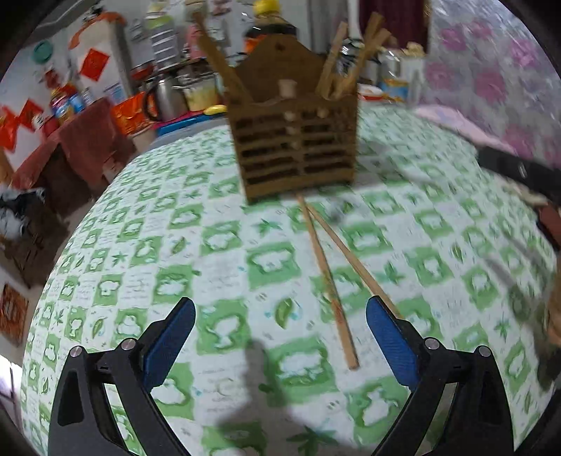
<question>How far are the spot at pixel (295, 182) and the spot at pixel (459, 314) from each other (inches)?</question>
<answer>8.5 in.</answer>
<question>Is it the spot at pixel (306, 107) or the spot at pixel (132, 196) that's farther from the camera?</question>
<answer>The spot at pixel (132, 196).</answer>
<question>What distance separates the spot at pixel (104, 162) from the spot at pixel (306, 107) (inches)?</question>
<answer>75.0 in.</answer>
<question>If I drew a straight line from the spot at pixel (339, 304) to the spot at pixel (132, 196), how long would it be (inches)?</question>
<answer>14.4 in.</answer>
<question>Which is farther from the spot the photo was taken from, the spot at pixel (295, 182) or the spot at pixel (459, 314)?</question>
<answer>The spot at pixel (295, 182).</answer>
